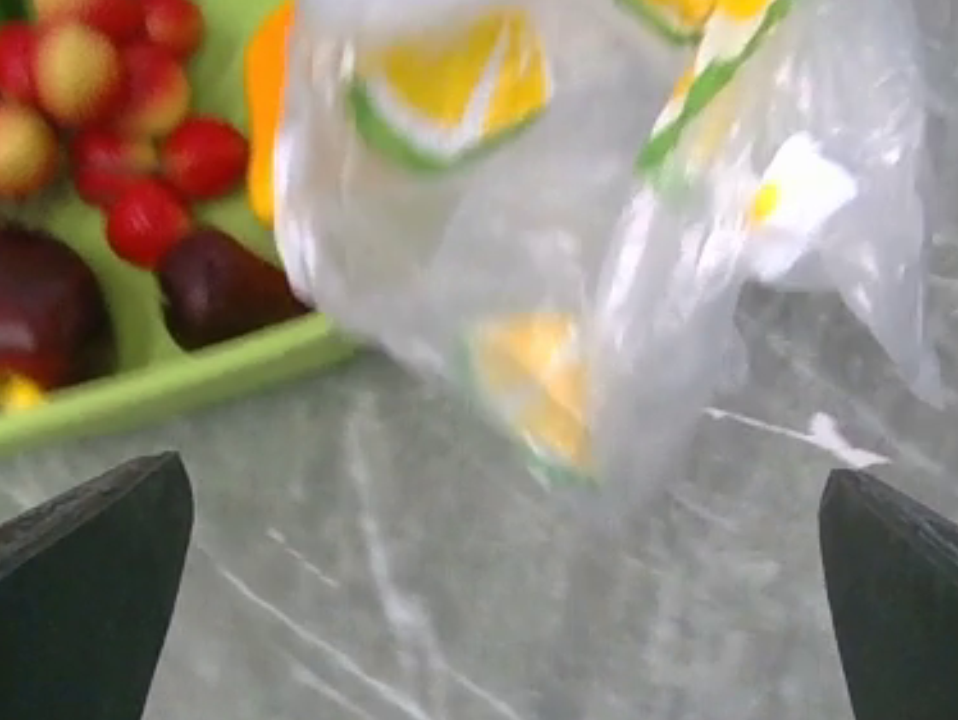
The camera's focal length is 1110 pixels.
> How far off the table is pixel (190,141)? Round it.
Its height is 4 centimeters.
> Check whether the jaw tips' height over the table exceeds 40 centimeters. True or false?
False
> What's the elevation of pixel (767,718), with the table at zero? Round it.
Its height is 0 centimeters.
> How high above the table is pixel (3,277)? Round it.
It's 7 centimeters up.
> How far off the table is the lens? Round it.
It's 42 centimeters up.
